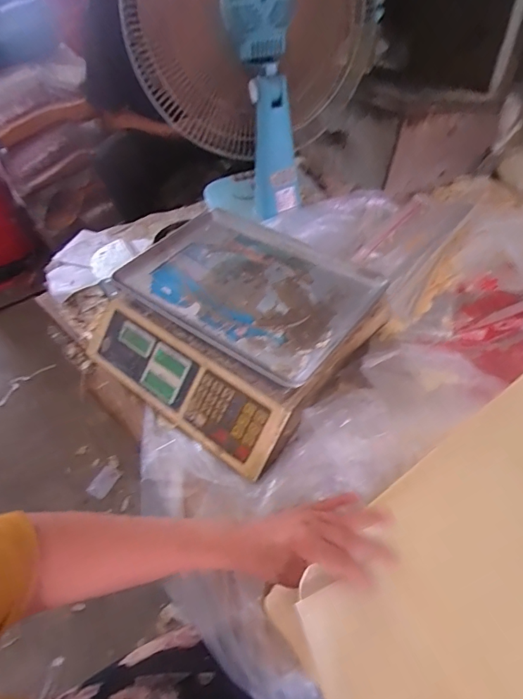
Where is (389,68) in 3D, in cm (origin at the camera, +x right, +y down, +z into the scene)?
(38.7, -84.6, 130.0)

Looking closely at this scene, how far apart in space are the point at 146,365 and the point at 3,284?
127.6 centimetres

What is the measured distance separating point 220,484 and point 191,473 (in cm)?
3.8

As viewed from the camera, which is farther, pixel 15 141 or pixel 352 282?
pixel 15 141

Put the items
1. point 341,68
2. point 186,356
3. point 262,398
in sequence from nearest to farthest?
1. point 262,398
2. point 186,356
3. point 341,68

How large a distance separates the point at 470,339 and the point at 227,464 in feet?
1.31

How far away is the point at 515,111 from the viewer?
83.4 centimetres

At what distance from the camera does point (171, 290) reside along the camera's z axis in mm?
595

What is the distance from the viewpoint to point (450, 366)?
582mm

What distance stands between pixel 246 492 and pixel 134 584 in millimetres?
155

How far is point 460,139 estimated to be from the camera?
808mm

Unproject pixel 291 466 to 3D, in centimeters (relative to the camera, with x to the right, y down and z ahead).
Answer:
(3.5, 13.7, 48.4)

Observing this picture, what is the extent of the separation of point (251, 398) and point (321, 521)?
0.16 m

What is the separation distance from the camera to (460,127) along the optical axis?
2.595 feet

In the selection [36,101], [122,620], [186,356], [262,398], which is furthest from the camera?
[36,101]

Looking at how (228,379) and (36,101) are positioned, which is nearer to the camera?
(228,379)

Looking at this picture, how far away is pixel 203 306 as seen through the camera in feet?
1.88

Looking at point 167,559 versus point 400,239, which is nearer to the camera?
point 167,559

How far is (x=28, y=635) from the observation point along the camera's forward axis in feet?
2.55

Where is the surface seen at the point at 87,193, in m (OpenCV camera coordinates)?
(-0.626, -0.559, 1.528)

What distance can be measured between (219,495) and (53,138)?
1.32 meters

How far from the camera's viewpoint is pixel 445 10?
1.13 metres

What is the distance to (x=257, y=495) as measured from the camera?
0.48m
